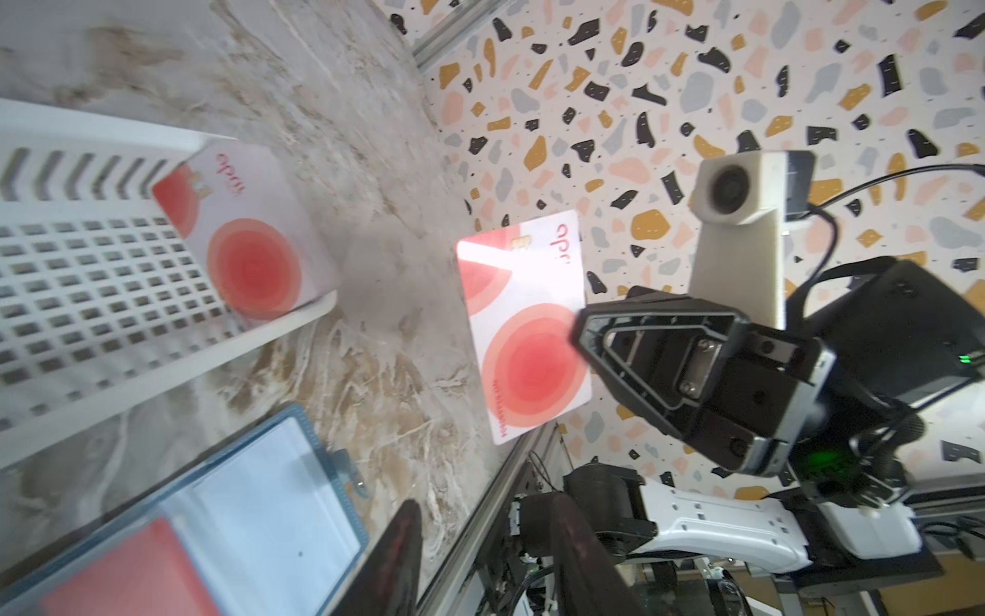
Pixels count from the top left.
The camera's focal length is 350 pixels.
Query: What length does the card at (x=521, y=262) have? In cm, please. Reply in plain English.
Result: Measured along its longest side, the card at (x=521, y=262) is about 8.2 centimeters.
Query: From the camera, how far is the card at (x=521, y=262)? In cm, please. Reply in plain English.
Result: Along the camera's viewing axis, the card at (x=521, y=262) is 13.5 centimeters out.
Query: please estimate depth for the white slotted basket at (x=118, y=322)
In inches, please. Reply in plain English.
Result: The white slotted basket at (x=118, y=322) has a depth from the camera of 6.2 inches.
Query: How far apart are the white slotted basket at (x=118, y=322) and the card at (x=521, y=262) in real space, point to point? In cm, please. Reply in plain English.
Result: In the real scene, the white slotted basket at (x=118, y=322) and the card at (x=521, y=262) are separated by 18.5 centimeters, point to point.
